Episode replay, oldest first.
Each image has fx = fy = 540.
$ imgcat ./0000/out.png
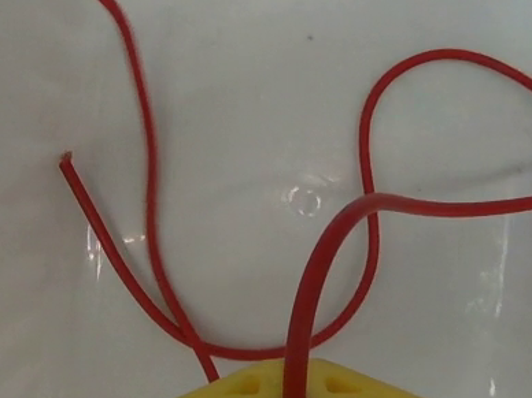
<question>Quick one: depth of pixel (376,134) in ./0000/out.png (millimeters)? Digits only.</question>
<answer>160</answer>
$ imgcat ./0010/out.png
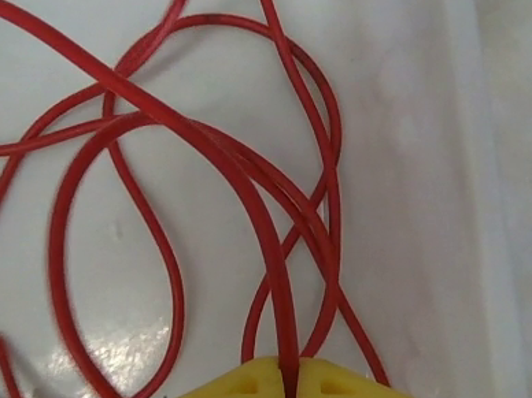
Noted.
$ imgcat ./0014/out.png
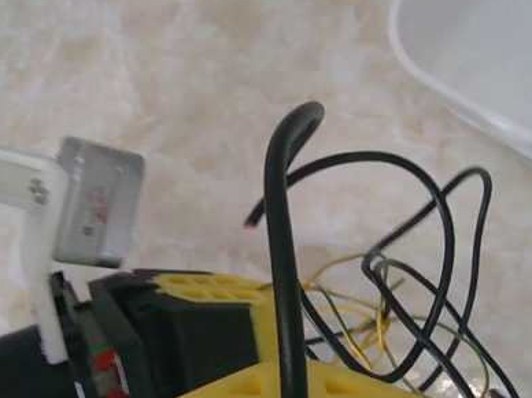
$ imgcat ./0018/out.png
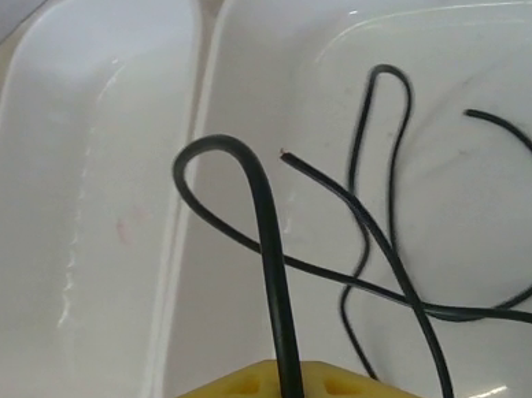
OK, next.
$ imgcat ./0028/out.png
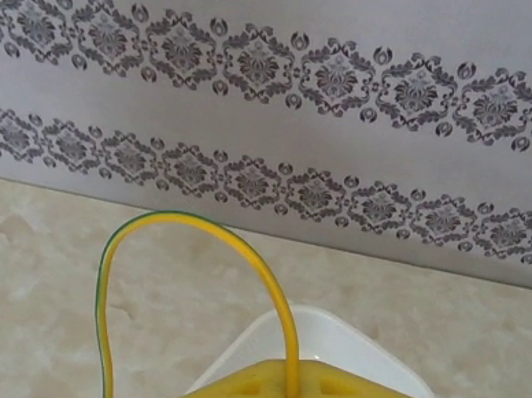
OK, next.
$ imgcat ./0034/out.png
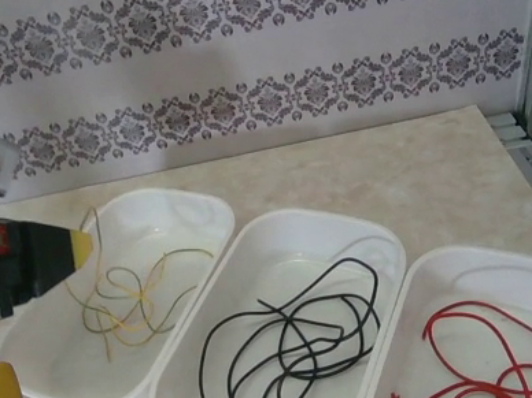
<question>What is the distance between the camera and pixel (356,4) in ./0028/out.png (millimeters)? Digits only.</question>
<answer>353</answer>
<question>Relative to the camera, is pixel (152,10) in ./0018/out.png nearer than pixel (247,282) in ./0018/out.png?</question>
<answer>no</answer>
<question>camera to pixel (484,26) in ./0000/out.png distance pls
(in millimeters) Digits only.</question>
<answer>160</answer>
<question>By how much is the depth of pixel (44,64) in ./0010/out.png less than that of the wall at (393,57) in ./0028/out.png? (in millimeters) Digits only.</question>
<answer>224</answer>
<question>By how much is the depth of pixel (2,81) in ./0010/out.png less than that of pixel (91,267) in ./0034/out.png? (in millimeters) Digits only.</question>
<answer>432</answer>
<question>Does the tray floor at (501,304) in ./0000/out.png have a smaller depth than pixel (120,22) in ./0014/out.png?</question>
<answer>yes</answer>
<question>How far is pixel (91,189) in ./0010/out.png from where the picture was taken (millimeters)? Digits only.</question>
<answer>151</answer>
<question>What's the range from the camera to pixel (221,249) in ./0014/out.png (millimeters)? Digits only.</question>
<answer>369</answer>
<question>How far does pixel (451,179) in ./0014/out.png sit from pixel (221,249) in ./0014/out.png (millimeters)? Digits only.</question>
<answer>157</answer>
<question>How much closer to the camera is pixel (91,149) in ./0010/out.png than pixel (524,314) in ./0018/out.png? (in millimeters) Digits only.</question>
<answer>57</answer>
